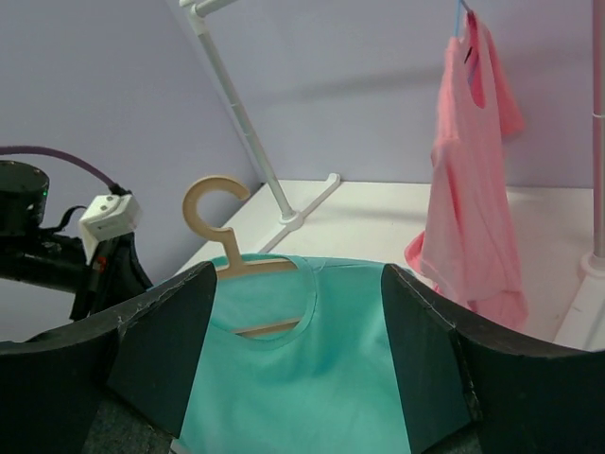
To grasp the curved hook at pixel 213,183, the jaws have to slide left.
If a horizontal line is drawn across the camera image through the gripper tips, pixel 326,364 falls below it.
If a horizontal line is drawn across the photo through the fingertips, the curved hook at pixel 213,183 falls above it.
